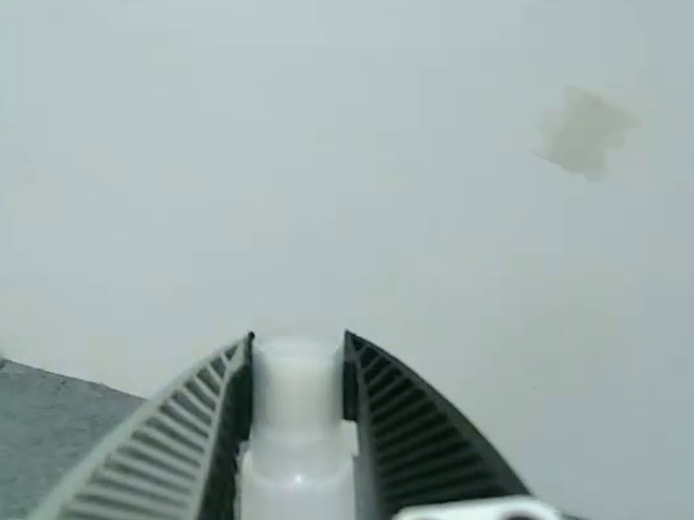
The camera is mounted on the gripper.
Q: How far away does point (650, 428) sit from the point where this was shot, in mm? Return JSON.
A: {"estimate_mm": 565}
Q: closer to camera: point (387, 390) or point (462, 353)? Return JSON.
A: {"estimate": "point (387, 390)"}
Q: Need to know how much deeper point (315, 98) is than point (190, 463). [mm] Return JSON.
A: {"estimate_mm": 346}
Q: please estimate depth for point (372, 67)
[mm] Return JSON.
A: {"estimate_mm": 424}
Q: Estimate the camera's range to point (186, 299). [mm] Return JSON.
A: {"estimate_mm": 522}
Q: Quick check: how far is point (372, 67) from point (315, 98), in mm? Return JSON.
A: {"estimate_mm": 47}
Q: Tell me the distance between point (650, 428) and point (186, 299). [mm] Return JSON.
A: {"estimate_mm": 454}
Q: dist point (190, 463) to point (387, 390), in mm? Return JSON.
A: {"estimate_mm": 36}
